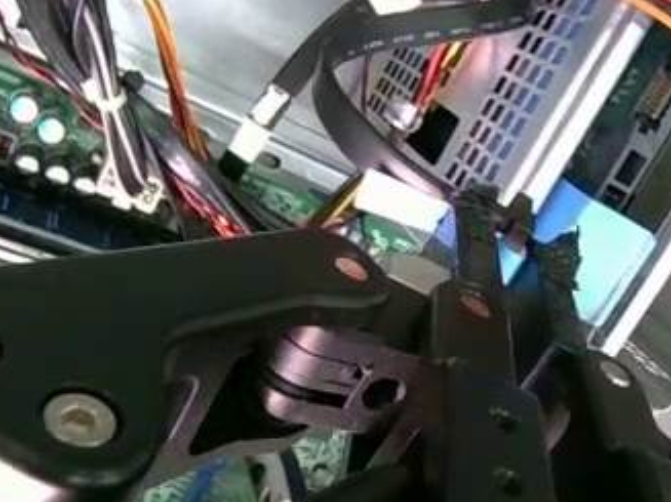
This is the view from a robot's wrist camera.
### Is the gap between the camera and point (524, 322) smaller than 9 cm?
No.

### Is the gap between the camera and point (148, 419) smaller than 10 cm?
Yes.

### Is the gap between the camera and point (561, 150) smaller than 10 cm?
No.

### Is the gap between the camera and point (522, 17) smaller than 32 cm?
Yes.

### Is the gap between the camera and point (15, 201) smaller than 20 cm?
No.

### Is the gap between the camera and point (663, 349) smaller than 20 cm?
No.

